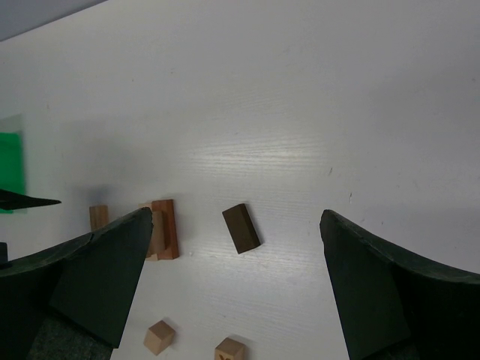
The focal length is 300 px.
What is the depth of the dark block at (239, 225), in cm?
38.7
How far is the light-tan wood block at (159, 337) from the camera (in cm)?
45.6
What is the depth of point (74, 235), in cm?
56.3
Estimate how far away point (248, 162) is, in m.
0.392
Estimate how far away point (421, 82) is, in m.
0.300
